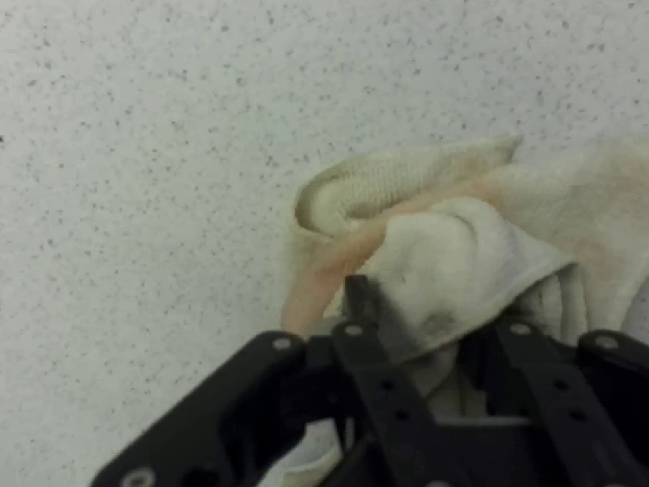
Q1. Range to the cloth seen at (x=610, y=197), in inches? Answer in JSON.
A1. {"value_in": 6.6}

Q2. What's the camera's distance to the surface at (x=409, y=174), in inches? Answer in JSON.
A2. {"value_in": 7.0}

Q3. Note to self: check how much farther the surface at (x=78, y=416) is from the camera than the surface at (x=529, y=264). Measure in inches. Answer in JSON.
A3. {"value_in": 3.7}

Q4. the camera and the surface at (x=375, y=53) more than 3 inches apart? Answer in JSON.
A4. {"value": true}

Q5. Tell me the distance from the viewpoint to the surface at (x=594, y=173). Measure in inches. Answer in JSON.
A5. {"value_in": 6.6}

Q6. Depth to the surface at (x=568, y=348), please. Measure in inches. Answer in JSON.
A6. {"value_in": 5.1}

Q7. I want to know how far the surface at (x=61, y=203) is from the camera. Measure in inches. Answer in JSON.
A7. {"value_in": 8.2}

